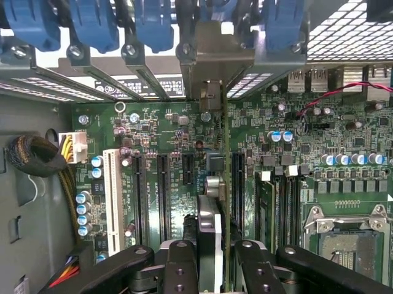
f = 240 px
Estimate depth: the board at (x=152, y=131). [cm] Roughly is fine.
20 centimeters
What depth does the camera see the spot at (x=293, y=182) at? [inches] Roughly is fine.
8 inches
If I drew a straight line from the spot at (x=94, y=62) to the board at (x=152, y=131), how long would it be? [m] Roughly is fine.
0.11 meters
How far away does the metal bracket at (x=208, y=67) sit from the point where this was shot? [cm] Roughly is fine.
10 centimeters
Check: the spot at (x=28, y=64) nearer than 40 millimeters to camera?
no
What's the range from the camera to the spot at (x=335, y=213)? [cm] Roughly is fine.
21 centimeters
